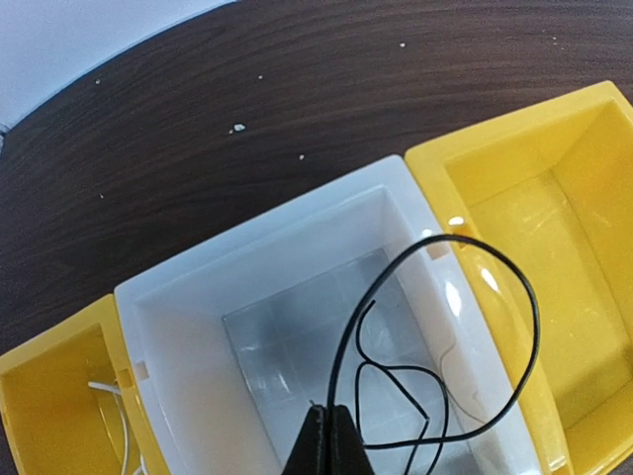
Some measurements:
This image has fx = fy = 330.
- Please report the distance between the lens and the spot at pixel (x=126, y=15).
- Approximately 10.3 inches
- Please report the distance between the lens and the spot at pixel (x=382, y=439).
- Approximately 6.0 inches
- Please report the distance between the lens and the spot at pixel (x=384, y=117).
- Approximately 8.0 inches
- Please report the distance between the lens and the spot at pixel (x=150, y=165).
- Approximately 8.8 inches
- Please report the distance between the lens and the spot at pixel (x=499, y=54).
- Approximately 8.1 inches
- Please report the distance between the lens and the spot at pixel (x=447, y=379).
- Approximately 5.5 inches
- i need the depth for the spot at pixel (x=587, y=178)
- Approximately 5.6 inches
